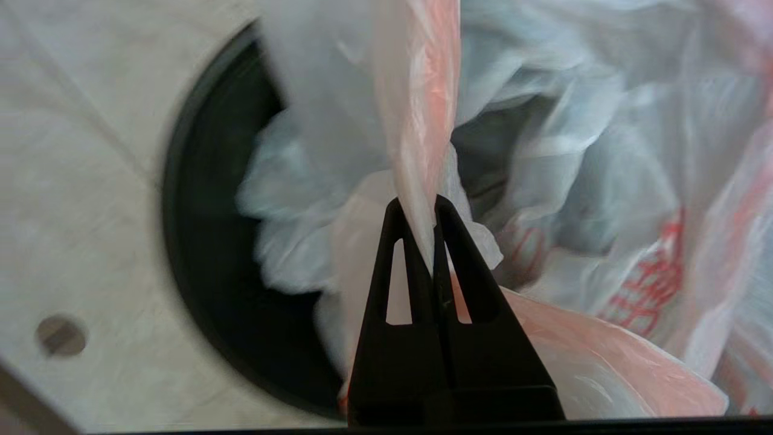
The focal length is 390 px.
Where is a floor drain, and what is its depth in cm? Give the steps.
Pixel: (60, 333)
Endpoints: (37, 335), (84, 335)
Size in the image = 84 - 37 = 47 px
Physical size ≈ 5.9 cm
Depth = focal length * physical size / size in the image = 390 * 5.9 / 47 = 49.0 cm
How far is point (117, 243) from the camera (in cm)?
49.6
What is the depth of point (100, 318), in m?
0.515
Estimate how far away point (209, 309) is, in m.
0.238
